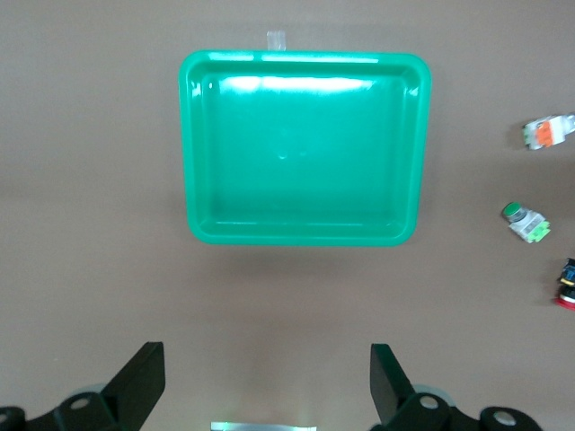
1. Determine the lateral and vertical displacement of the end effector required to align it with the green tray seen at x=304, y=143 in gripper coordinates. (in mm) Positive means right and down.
(30, -142)
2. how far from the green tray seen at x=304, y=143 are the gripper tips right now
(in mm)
381
